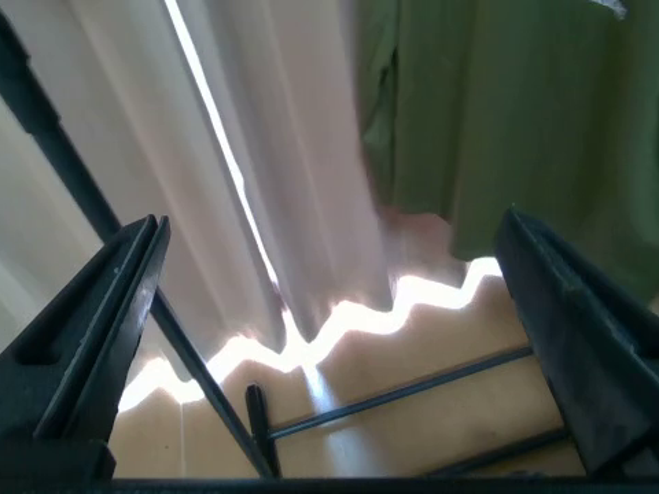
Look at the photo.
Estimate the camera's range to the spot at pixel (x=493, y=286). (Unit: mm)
1003
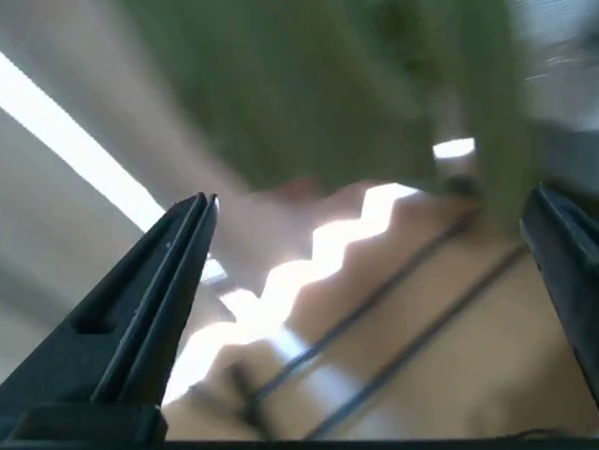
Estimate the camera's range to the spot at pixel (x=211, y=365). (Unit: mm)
1012
